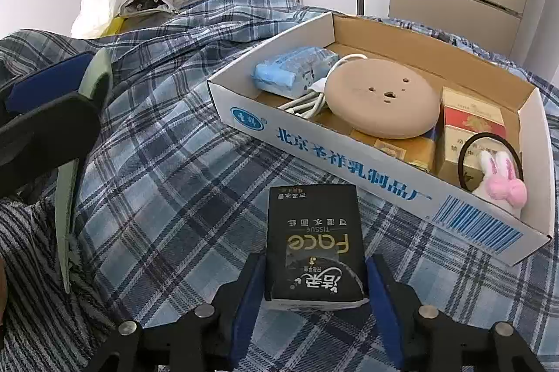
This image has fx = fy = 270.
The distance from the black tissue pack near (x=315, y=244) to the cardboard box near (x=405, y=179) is 2.2 inches.
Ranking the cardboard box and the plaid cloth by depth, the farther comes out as the plaid cloth.
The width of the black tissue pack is 1.8 inches.
